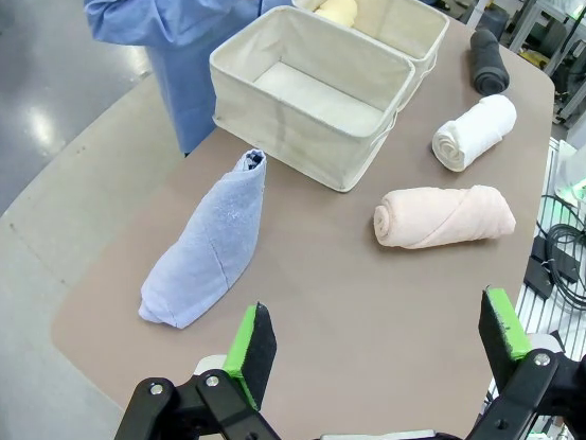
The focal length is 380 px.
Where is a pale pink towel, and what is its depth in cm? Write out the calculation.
Location: (415, 217)
Endpoints: (441, 188), (447, 243)
Size in the image = √((447 − 441)² + (243 − 188)²) = 55 px
Physical size ≈ 8.5 cm
Depth = focal length × physical size / size in the image = 380 × 8.5 / 55 = 58.7 cm
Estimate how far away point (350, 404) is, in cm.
45.9
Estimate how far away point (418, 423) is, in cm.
45.8
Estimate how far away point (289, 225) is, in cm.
57.5
